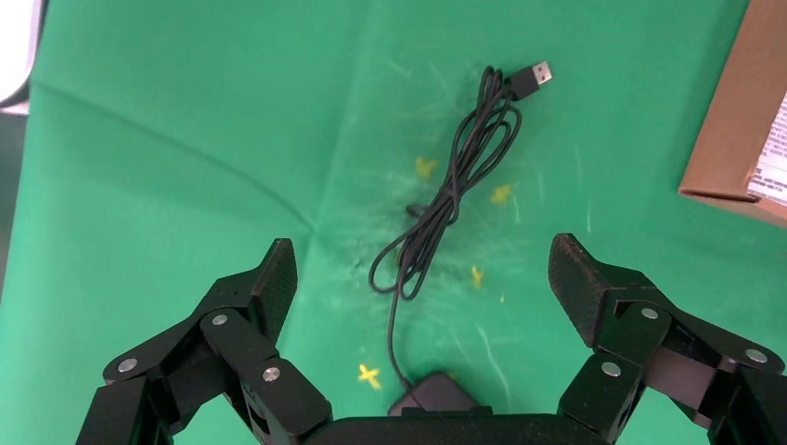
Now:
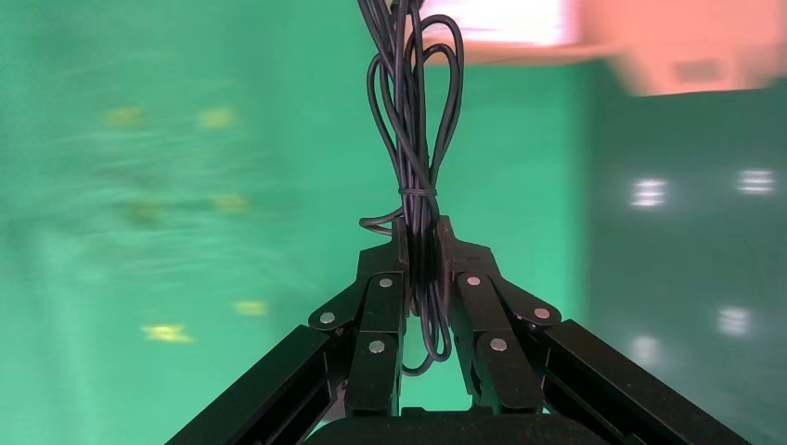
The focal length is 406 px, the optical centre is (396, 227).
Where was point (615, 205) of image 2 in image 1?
out of view
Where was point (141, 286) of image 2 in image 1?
[366, 325]
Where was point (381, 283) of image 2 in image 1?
on the gripper
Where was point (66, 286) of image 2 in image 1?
[309, 302]
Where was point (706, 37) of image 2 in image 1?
out of view
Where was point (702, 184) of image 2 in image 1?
out of view
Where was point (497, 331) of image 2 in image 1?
on the gripper
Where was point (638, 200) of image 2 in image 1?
out of view
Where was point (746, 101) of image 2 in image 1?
out of view
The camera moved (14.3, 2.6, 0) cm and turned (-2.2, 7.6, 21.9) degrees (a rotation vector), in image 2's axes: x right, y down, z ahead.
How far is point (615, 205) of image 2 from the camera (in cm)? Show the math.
Match in image 1: out of view, so can't triangulate
Depth: about 39.5 cm
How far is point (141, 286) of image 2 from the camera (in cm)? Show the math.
Match in image 1: (366, 325)
Lens distortion: small
With the camera's turn undone = (366, 325) rotated by (2.2, -7.6, -21.9) degrees = (349, 324)
Disparity in x = 349 - 141 = 208 px
Pixels from centre = 349 - 396 = -47 px
Depth = (focal length * move right - pixels from centre * move ahead) / disparity = (406 * 14.3 - (-47) * 0) / 208 = (5805.8 - 0) / 208 = 5805.8 / 208 = 27.9 cm
